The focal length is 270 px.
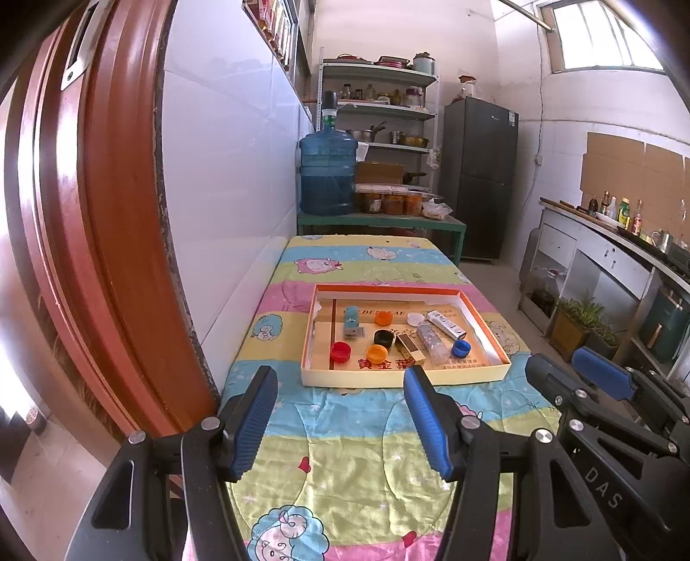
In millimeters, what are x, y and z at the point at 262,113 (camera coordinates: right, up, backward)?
(-170, 399, -443)

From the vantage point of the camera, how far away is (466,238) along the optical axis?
2.115 meters

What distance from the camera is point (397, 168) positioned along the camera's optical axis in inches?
47.18

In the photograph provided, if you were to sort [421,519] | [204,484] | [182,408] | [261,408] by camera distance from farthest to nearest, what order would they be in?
1. [182,408]
2. [421,519]
3. [261,408]
4. [204,484]

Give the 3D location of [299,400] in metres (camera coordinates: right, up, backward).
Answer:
(-0.054, -0.124, -0.313)

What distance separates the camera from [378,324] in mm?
449

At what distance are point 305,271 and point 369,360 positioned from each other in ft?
1.127

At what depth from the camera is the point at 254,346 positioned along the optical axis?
15.57 inches

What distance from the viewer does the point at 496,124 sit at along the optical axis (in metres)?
1.553

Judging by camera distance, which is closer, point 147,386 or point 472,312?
point 147,386

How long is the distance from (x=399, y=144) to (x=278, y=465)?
2.402 m

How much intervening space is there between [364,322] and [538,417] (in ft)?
1.085

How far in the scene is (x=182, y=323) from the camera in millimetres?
241

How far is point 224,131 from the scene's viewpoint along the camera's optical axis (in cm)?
28.6

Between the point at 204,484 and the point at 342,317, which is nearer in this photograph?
the point at 204,484

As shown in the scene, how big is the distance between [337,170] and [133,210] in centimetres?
108.8

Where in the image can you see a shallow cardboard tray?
[403, 378]

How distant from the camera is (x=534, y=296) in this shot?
1.408 meters
